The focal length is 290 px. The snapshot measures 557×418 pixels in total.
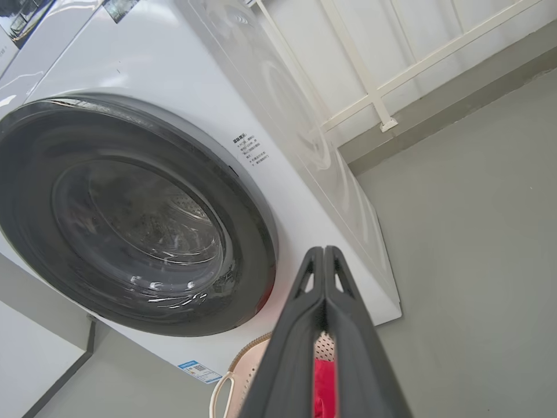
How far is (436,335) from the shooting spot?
52.6 cm

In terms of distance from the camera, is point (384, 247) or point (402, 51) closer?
point (384, 247)

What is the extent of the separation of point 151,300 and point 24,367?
165.0 cm

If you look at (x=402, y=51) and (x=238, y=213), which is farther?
(x=402, y=51)

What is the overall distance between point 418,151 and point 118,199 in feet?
3.46

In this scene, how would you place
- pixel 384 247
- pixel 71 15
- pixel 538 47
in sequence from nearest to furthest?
1. pixel 71 15
2. pixel 384 247
3. pixel 538 47

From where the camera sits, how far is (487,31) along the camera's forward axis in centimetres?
105.9

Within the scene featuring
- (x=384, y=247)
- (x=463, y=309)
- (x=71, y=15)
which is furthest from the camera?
(x=384, y=247)

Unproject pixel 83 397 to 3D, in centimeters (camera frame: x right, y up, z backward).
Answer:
(-93.3, -89.8, -136.3)

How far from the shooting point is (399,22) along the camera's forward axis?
3.728 feet

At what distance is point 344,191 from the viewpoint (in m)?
0.67

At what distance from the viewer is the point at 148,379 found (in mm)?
1090

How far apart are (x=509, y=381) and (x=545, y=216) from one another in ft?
1.27

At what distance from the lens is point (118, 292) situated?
62.6 cm

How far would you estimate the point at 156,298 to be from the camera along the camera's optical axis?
0.63 meters

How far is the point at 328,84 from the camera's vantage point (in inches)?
52.35

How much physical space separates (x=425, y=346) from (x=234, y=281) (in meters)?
0.41

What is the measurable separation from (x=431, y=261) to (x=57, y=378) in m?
2.10

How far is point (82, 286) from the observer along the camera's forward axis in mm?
618

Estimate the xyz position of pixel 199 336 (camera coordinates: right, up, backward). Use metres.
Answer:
(-0.176, -0.286, -0.638)

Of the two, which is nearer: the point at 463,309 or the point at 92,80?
the point at 92,80

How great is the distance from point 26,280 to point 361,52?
7.125 feet

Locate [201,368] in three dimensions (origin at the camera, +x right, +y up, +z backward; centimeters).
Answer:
(-21.4, -44.3, -78.0)
